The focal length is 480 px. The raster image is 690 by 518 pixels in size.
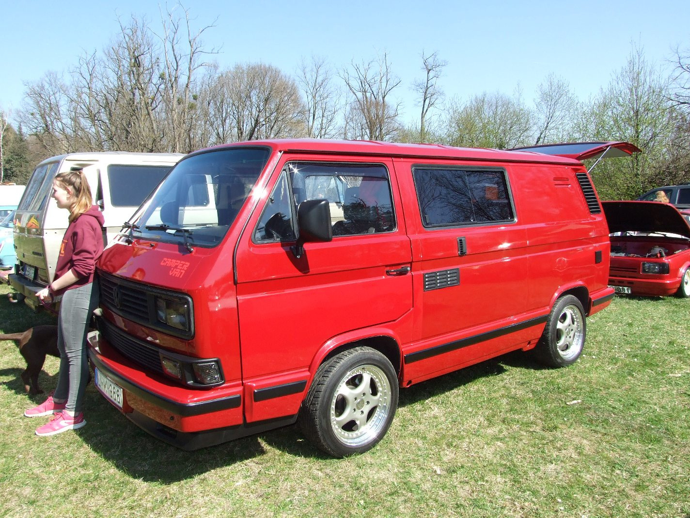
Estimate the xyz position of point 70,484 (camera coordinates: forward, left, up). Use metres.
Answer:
(3.12, 1.79, -1.47)

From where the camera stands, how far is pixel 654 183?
64.9 feet

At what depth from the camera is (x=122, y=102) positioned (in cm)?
2606

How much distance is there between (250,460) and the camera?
3.43 metres

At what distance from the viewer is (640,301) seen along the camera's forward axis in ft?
26.7

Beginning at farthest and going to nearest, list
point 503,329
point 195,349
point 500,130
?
1. point 500,130
2. point 503,329
3. point 195,349

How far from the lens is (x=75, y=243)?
3686mm

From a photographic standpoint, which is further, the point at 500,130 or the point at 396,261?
the point at 500,130

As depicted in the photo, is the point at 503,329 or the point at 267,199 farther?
the point at 503,329

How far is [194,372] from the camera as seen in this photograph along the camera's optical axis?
109 inches

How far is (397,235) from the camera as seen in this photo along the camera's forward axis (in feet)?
11.7

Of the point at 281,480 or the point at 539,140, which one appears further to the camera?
the point at 539,140

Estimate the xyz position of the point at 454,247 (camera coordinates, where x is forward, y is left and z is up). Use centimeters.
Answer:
(389, -89, 9)

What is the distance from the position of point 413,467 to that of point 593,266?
3.36 meters

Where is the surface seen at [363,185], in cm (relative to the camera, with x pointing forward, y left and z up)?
(349, -14, 53)

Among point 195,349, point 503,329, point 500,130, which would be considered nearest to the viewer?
point 195,349

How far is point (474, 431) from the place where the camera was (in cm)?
386

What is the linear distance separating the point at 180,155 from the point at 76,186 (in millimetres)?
3986

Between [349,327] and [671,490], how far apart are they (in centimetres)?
232

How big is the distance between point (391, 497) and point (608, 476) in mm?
1505

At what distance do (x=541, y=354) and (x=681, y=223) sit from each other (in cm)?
482

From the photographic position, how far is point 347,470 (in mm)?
3285

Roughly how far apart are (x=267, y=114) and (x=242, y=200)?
36.0m
